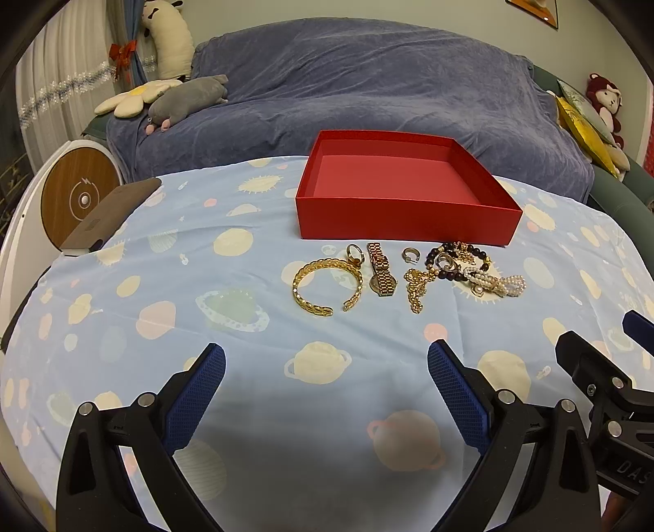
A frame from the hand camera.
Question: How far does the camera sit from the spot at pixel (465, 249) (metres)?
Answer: 0.24

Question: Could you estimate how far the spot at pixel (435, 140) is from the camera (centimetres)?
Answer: 37

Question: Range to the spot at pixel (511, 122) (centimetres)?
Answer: 74

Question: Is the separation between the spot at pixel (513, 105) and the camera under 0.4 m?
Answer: No.

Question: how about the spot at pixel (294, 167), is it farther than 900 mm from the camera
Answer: No.

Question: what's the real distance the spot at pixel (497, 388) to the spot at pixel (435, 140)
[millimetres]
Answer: 401

